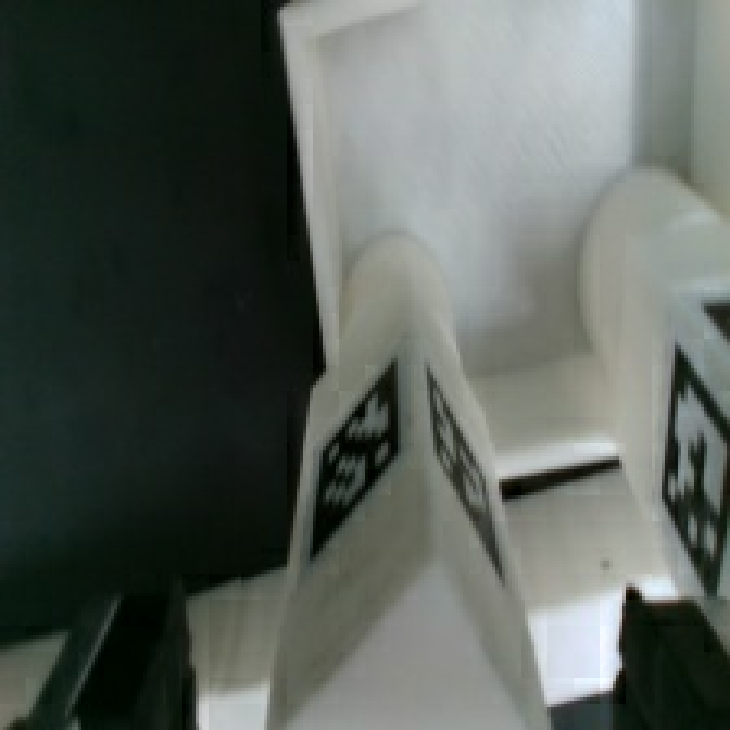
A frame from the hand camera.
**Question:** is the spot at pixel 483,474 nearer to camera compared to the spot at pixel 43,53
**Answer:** Yes

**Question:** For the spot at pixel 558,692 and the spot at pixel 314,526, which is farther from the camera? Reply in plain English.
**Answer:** Looks like the spot at pixel 558,692.

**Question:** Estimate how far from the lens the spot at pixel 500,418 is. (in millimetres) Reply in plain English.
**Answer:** 150 mm.

